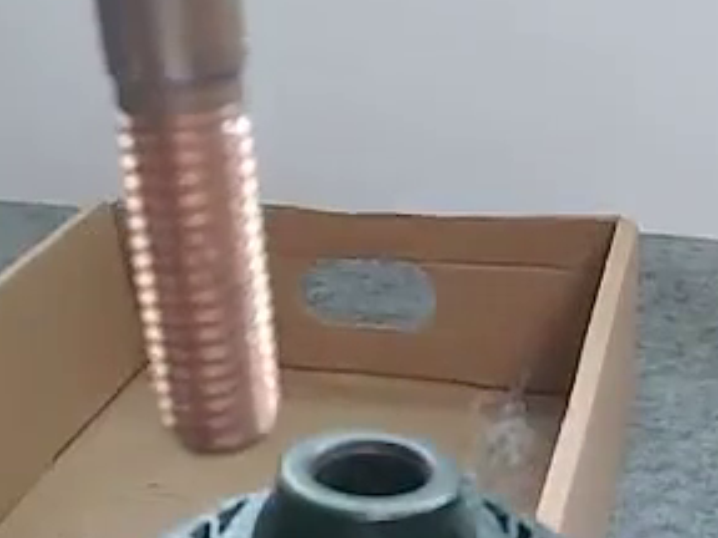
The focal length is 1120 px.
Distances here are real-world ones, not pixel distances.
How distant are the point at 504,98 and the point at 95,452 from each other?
204mm

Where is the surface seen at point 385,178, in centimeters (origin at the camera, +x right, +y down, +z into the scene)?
(1.1, -3.9, 48.7)

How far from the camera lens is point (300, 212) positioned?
0.381 meters

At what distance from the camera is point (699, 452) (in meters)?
0.325

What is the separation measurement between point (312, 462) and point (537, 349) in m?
0.261

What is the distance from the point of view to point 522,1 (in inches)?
16.77

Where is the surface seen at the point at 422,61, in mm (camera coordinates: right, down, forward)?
(26, -83, 454)

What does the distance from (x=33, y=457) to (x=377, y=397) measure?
0.109m

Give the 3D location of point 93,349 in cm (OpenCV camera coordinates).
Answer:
(-8.6, 2.7, 38.1)

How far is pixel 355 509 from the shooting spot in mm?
105

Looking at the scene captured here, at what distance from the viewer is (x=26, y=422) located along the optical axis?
0.352m

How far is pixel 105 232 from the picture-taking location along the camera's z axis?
1.259 feet

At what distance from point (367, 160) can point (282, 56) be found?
55 mm

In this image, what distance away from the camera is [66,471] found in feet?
1.204

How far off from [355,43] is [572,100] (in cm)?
9.1

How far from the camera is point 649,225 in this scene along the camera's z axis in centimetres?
44.8

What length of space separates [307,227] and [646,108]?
0.143 meters

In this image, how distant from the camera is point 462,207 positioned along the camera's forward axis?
48.0 centimetres
